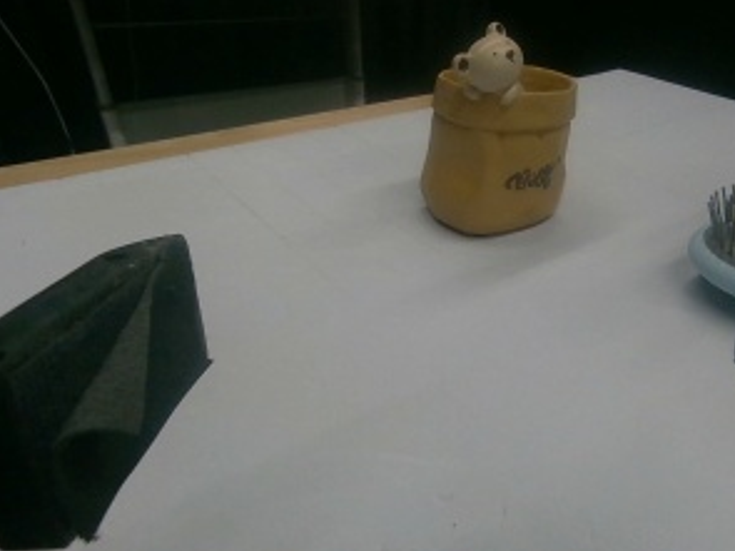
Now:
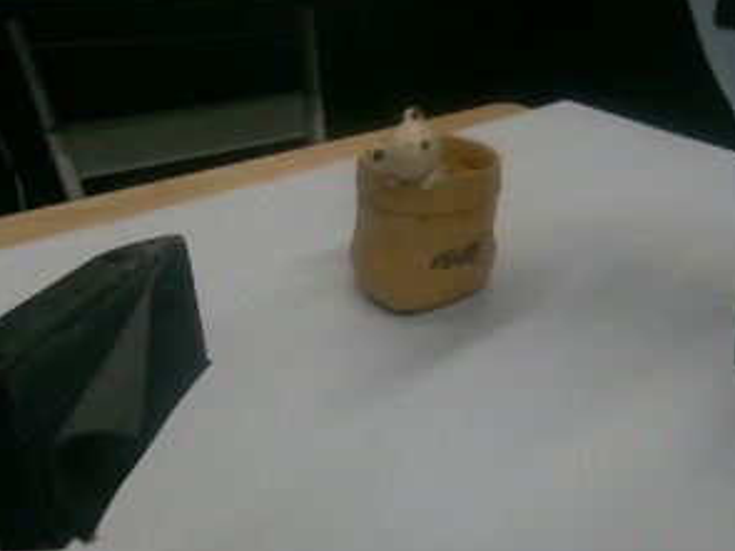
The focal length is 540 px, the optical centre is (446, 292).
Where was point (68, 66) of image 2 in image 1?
[124, 45]
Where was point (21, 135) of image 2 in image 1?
[78, 111]
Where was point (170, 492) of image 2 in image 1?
[262, 368]
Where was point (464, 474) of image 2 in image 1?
[545, 368]
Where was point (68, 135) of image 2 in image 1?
[121, 113]
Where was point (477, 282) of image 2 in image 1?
[545, 211]
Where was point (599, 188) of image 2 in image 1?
[659, 142]
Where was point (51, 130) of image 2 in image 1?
[106, 108]
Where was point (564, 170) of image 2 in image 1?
[622, 127]
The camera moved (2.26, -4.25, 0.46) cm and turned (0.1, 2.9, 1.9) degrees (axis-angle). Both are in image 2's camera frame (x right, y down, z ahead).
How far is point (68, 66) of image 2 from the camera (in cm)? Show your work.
Match in image 1: (124, 45)
Lens distortion: small
With the camera's turn undone = (124, 45) rotated by (-0.1, -2.9, -1.9) degrees = (78, 50)
Parallax in y = 50 - 66 = -16 px
Pixels from centre = 50 - 292 = -242 px
Depth = (focal length * move down - pixels from centre * move ahead) / parallax = (540 * (-4.25) - (-242) * 0.46) / (-16) = (-2295 - (-111.32)) / (-16) = -2183.68 / (-16) = 136.5 cm
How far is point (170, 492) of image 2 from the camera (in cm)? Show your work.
Match in image 1: (262, 368)
Lens distortion: small
With the camera's turn undone = (262, 368) rotated by (-0.1, -2.9, -1.9) degrees = (234, 377)
Parallax in y = 377 - 492 = -115 px
Pixels from centre = 377 - 292 = 85 px
Depth = (focal length * move down - pixels from centre * move ahead) / parallax = (540 * (-4.25) - 85 * 0.46) / (-115) = (-2295 - 39.1) / (-115) = -2334.1 / (-115) = 20.3 cm
